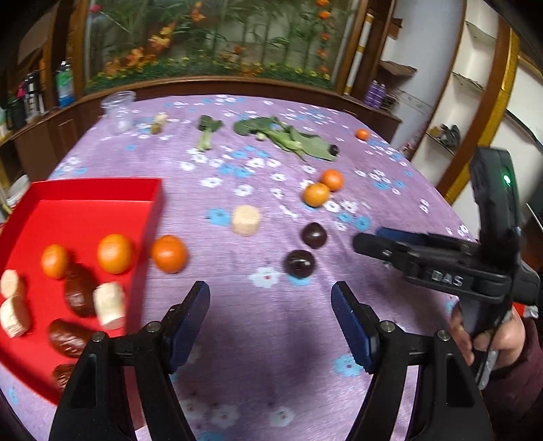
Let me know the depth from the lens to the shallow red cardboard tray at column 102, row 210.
That's 187 mm.
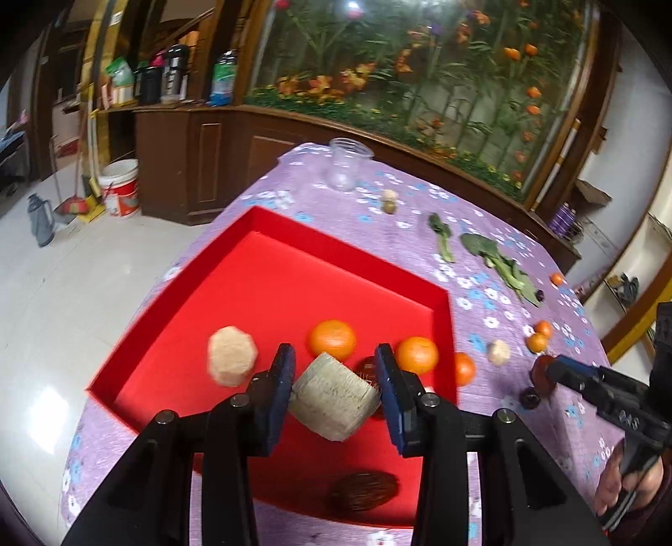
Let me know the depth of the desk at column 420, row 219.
That's 465 mm.
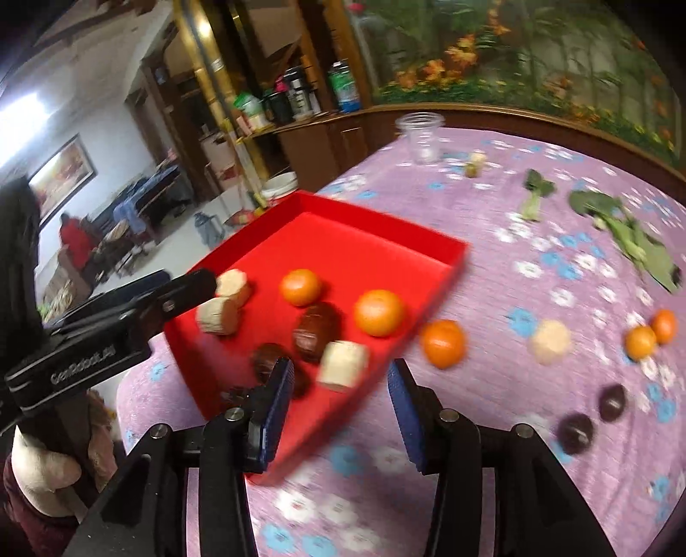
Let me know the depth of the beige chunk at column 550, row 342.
That's 137 mm.
